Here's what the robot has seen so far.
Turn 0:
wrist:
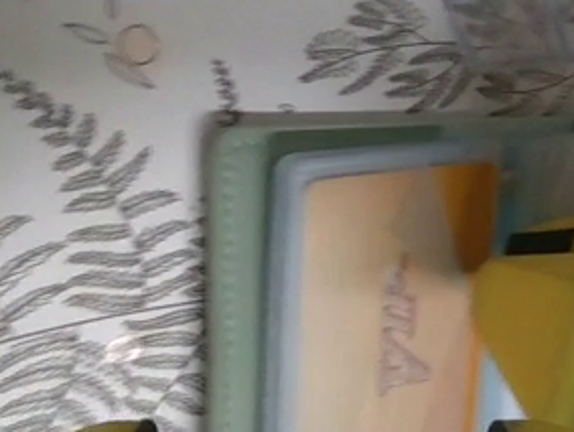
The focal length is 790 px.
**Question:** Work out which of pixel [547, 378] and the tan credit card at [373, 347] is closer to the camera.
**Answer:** Pixel [547, 378].

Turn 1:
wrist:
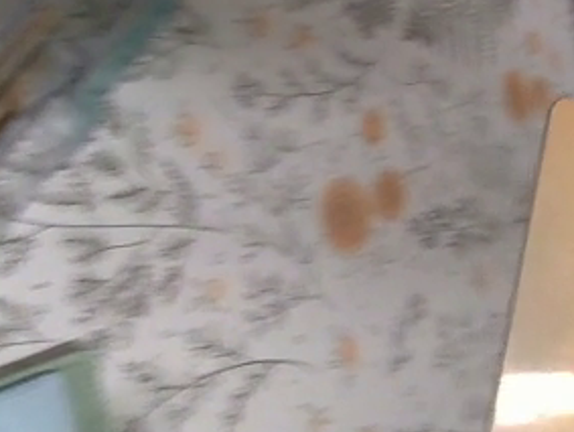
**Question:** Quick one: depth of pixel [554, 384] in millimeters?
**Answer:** 121 millimeters.

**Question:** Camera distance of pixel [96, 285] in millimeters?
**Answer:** 292 millimeters.

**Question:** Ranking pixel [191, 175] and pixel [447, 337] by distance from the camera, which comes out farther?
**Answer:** Pixel [447, 337].

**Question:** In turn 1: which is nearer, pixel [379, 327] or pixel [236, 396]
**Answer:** Pixel [236, 396].

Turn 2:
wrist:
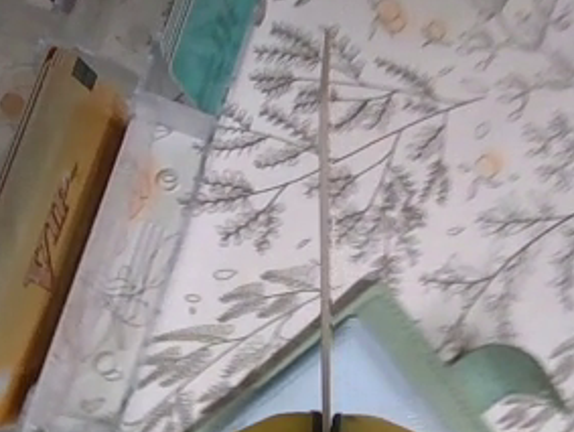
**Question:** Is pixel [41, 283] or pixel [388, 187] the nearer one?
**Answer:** Pixel [41, 283].

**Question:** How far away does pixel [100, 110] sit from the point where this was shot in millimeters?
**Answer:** 208 millimeters.

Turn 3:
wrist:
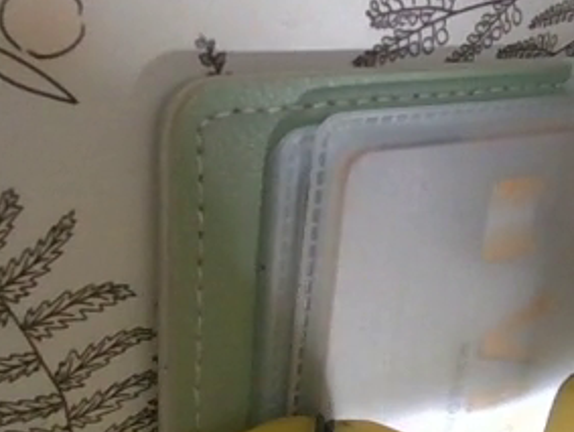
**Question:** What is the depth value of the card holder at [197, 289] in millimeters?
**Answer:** 87 millimeters.

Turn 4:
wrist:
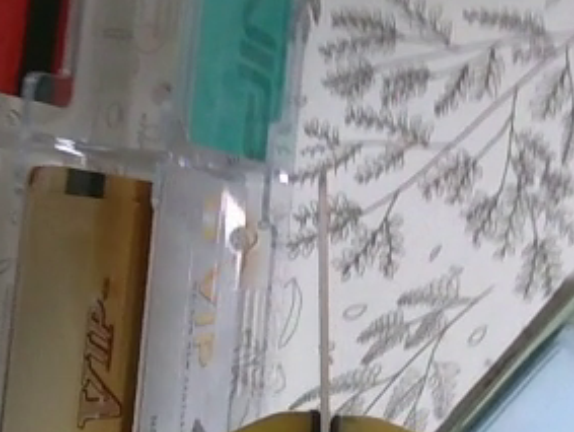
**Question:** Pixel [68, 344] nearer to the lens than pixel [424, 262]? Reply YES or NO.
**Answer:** YES.

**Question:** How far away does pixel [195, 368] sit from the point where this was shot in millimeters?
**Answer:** 205 millimeters.

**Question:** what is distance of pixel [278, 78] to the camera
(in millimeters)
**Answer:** 226 millimeters.

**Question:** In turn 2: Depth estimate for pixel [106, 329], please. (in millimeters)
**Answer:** 256 millimeters.

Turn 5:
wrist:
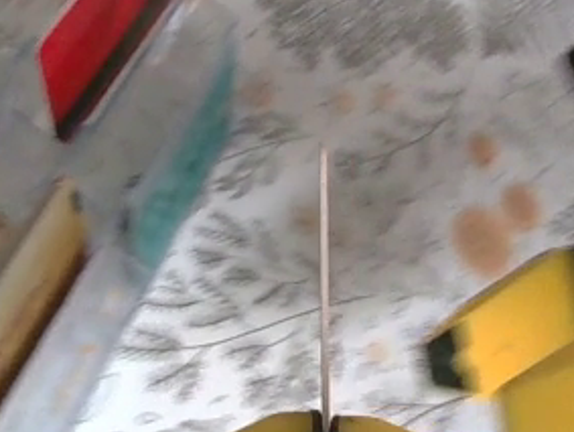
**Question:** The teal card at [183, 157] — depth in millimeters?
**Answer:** 289 millimeters.

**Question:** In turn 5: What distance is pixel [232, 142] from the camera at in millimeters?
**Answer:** 353 millimeters.

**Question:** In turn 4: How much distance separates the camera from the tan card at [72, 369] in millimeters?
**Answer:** 173 millimeters.

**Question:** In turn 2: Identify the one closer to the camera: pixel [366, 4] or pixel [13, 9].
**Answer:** Pixel [13, 9].

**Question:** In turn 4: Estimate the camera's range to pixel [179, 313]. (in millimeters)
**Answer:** 194 millimeters.

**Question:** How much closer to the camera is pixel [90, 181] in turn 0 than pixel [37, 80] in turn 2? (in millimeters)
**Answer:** 42 millimeters.

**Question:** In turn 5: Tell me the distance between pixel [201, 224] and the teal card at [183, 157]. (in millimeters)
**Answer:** 51 millimeters.

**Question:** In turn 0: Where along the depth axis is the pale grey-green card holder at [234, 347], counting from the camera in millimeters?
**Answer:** 159 millimeters.

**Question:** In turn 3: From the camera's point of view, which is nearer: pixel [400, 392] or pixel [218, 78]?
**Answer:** Pixel [218, 78].

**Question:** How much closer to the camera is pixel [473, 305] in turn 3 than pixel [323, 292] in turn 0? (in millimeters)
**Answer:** 62 millimeters.

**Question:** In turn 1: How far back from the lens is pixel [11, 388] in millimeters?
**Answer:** 261 millimeters.

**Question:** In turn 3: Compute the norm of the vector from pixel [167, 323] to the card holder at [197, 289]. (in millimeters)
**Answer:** 5 millimeters.

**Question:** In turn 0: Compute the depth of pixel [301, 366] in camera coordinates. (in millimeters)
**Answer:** 166 millimeters.

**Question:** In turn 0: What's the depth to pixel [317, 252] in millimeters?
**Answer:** 162 millimeters.

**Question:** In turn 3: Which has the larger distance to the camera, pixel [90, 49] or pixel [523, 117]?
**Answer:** Pixel [523, 117].

